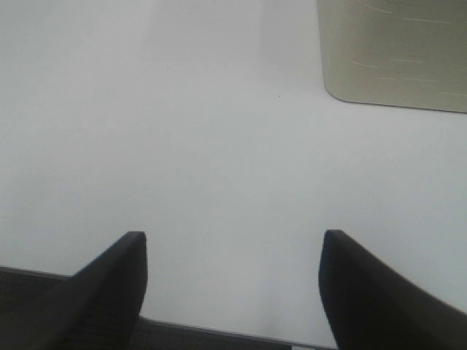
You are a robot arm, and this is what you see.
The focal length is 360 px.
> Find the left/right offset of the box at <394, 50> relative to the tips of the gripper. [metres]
Right by 0.173 meters.
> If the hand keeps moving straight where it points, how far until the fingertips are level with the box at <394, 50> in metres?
0.294 meters.
